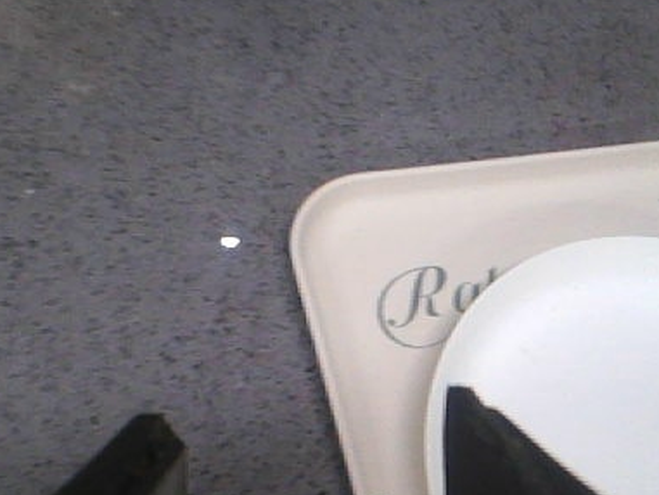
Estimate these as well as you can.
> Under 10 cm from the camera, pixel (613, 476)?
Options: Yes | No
No
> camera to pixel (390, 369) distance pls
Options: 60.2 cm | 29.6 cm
29.6 cm
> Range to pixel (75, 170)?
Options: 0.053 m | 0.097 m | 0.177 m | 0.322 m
0.322 m
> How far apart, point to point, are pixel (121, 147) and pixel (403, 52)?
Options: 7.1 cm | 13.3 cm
13.3 cm
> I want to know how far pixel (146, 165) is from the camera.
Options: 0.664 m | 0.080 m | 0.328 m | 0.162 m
0.328 m
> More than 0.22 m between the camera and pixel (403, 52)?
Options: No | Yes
Yes
